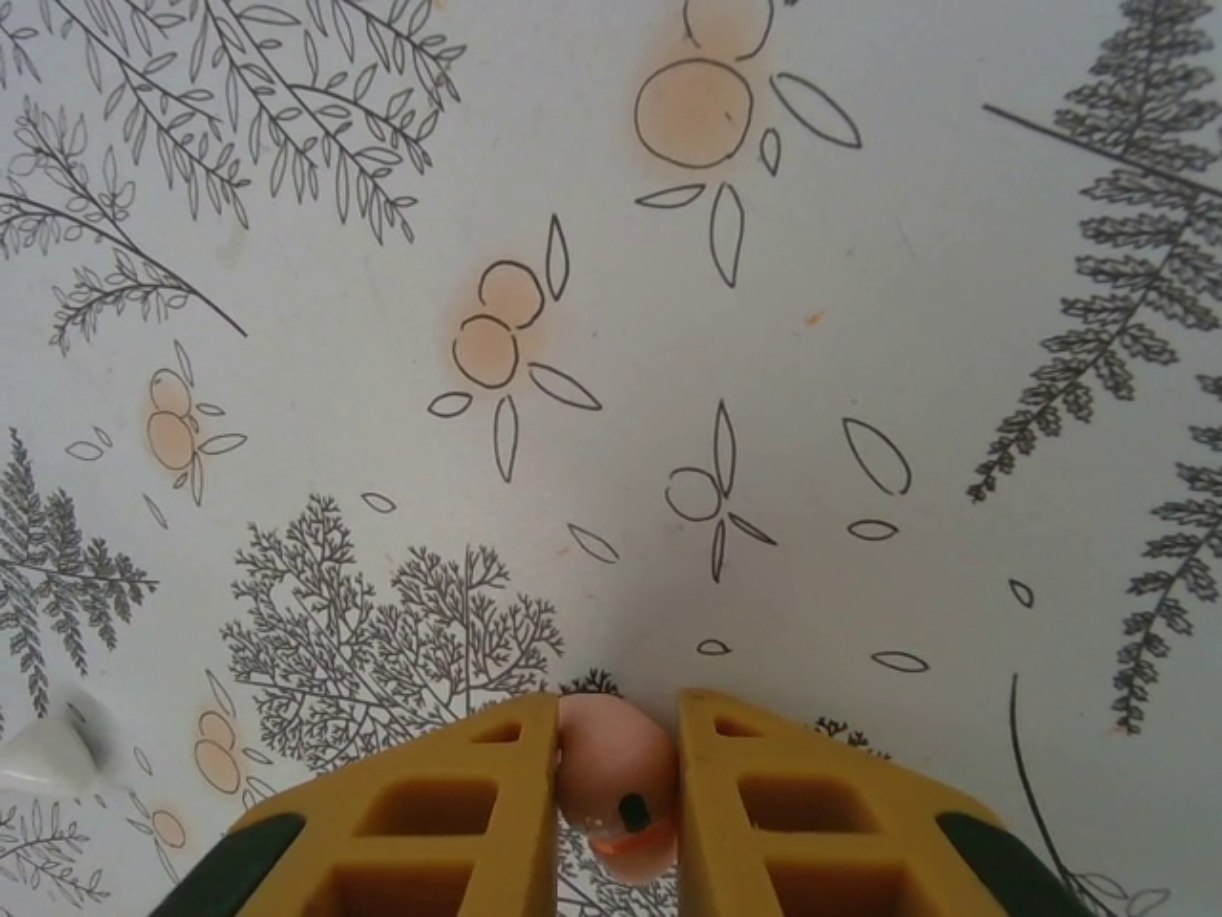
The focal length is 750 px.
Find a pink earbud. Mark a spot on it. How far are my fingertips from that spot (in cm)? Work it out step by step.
Where the fingertips would meet: pixel (617, 731), depth ≈ 9.4 cm
Pink earbud: pixel (615, 765), depth ≈ 8.6 cm
Ahead = object depth - fingertip depth = 8.6 - 9.4 = -0.8 cm
Right of the fingertips ≈ 0.0 cm
Down from the fingertips ≈ 0.1 cm
Straight-line distance = sqrt(ahead^2 + right^2 + down^2) = sqrt((-0.8)^2 + 0.0^2 + 0.1^2) = 0.8 cm
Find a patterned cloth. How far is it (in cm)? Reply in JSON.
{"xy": [900, 287], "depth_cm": 7.6}
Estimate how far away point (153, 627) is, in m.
0.133
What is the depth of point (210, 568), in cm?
12.4
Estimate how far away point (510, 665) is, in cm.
10.4
